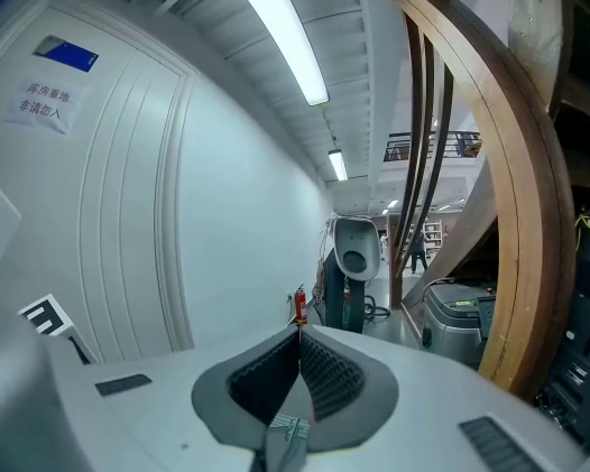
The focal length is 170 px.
Camera distance of the point at <302, 193>?
Answer:
9.4 feet.
How far is the point at <292, 126> to the point at <279, 176>?
Answer:
3.3 feet.
Checking: how far is the point at <279, 176> from my camera right now?
Answer:
7.0 feet.
Tell me the distance from the viewpoint to the point at <342, 122>.
Answer:
7.7 feet.
Need depth of the point at <292, 126> from the camera.
Answer:
7.9 feet.
How far from the camera would you say the point at <153, 239> is?
Answer:
2.4 feet.
Give the range difference of the point at <291, 252> relative to the point at <241, 186>.
Answer:
2.9 feet.
How far does the point at <291, 252> sit from the point at <241, 186>?
Answer:
3.9 feet.
